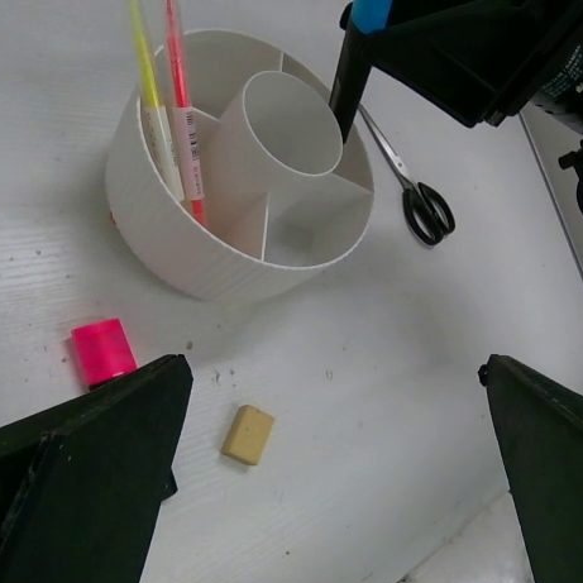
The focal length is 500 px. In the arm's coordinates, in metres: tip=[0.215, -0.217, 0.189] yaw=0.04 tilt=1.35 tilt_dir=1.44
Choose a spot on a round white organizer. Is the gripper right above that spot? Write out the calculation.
Round white organizer: at (261, 247)
Where the gripper would land: (154, 438)
Error right in the picture ≈ 0.016 m
Error up in the picture ≈ 0.088 m
Picture right, in the arm's axes = (cos(yaw), sin(yaw)) = (cos(0.04), sin(0.04)) = (0.999, 0.040)
Picture up, in the arm's axes = (-sin(yaw), cos(yaw)) = (-0.040, 0.999)
Move = error right * picture right + error up * picture up = 0.016 * (0.999, 0.040) + 0.088 * (-0.040, 0.999) = (0.012, 0.089) m
Goal = tip + move = (0.215, -0.217) + (0.012, 0.089) = (0.227, -0.128) m
Distance to move = sqrt(0.012^2 + 0.089^2) = 0.090 m
Lined up (within 0.02 m)? 0.090 >= 0.02, so no
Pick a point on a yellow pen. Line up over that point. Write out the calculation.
Yellow pen: at (159, 139)
Where the gripper would land: (154, 438)
Error right in the picture ≈ -0.043 m
Error up in the picture ≈ 0.129 m
Picture right, in the arm's axes = (cos(yaw), sin(yaw)) = (cos(0.04), sin(0.04)) = (0.999, 0.040)
Picture up, in the arm's axes = (-sin(yaw), cos(yaw)) = (-0.040, 0.999)
Move = error right * picture right + error up * picture up = -0.043 * (0.999, 0.040) + 0.129 * (-0.040, 0.999) = (-0.048, 0.127) m
Goal = tip + move = (0.215, -0.217) + (-0.048, 0.127) = (0.167, -0.090) m
Distance to move = sqrt((-0.048)^2 + 0.127^2) = 0.136 m
Lined up already (within 0.02 m)? 0.136 >= 0.02, so no
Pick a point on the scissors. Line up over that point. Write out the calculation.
Scissors: at (430, 218)
Where the gripper would land: (154, 438)
Error right in the picture ≈ 0.231 m
Error up in the picture ≈ 0.233 m
Picture right, in the arm's axes = (cos(yaw), sin(yaw)) = (cos(0.04), sin(0.04)) = (0.999, 0.040)
Picture up, in the arm's axes = (-sin(yaw), cos(yaw)) = (-0.040, 0.999)
Move = error right * picture right + error up * picture up = 0.231 * (0.999, 0.040) + 0.233 * (-0.040, 0.999) = (0.221, 0.242) m
Goal = tip + move = (0.215, -0.217) + (0.221, 0.242) = (0.436, 0.025) m
Distance to move = sqrt(0.221^2 + 0.242^2) = 0.328 m
Lined up already (within 0.02 m)? 0.328 >= 0.02, so no
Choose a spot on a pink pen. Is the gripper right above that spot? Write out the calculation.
Pink pen: at (185, 138)
Where the gripper would land: (154, 438)
Error right in the picture ≈ -0.033 m, ignoring height (the point only appears right of the landing spot because of the viewpoint)
Error up in the picture ≈ 0.132 m
Picture right, in the arm's axes = (cos(yaw), sin(yaw)) = (cos(0.04), sin(0.04)) = (0.999, 0.040)
Picture up, in the arm's axes = (-sin(yaw), cos(yaw)) = (-0.040, 0.999)
Move = error right * picture right + error up * picture up = -0.033 * (0.999, 0.040) + 0.132 * (-0.040, 0.999) = (-0.038, 0.131) m
Goal = tip + move = (0.215, -0.217) + (-0.038, 0.131) = (0.177, -0.086) m
Distance to move = sqrt((-0.038)^2 + 0.131^2) = 0.136 m
Lined up (within 0.02 m)? 0.136 >= 0.02, so no
